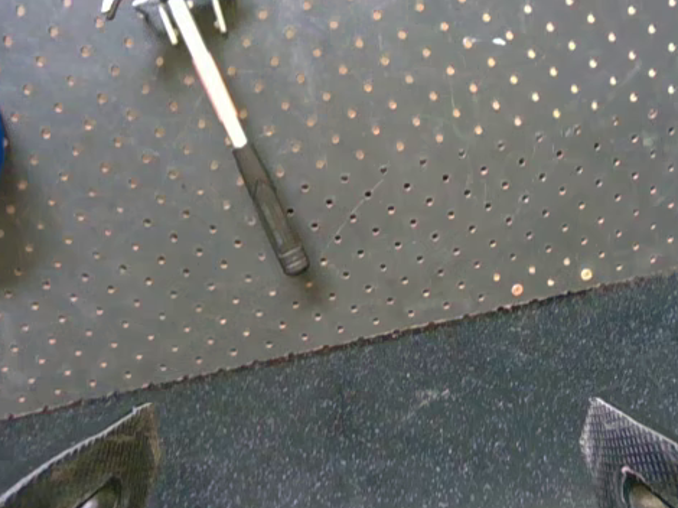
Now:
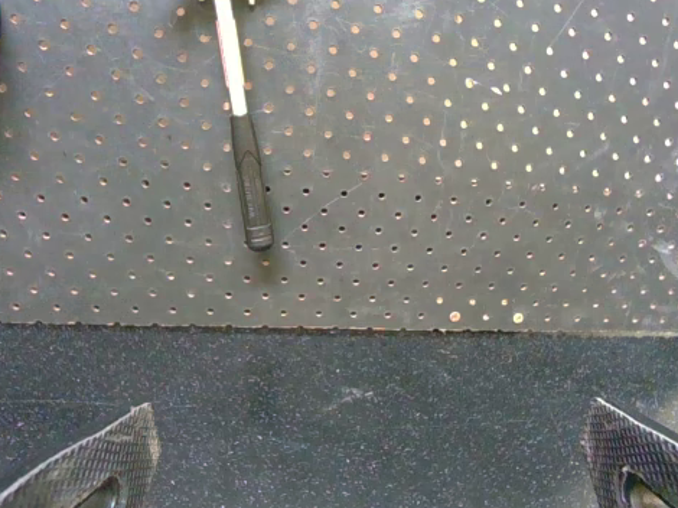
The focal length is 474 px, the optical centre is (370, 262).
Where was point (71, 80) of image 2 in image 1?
[79, 158]
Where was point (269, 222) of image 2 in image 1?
[299, 244]
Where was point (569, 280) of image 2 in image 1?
[633, 221]
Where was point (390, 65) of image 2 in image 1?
[379, 50]
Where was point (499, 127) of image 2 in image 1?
[513, 80]
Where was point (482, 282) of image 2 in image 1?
[537, 246]
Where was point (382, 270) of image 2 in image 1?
[428, 261]
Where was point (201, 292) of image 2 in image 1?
[255, 328]
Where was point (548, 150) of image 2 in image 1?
[574, 88]
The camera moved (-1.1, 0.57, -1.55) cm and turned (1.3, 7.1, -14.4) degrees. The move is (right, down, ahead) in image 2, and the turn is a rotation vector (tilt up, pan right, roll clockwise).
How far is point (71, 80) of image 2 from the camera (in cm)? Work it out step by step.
Match in image 1: (79, 158)
Lens distortion: small
Without the rotation = (79, 158) rotated by (-1.3, -7.1, 14.4) degrees = (32, 79)
Shift in x = 32 - 71 = -39 px
Pixels from centre = 32 - 370 = -338 px
Depth = (focal length * move right - pixels from centre * move ahead) / shift = (474 * (-1.1) - (-338) * (-1.55)) / (-39) = (-521.4 - 523.9) / (-39) = -1045.3 / (-39) = 26.8 cm
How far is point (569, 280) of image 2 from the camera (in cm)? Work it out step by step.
Match in image 1: (633, 221)
Lens distortion: small
Without the rotation = (633, 221) rotated by (-1.3, -7.1, 14.4) degrees = (562, 289)
Shift in y = 289 - 280 = 9 px, too small to triangulate
Depth by eye ~ 36.3 cm
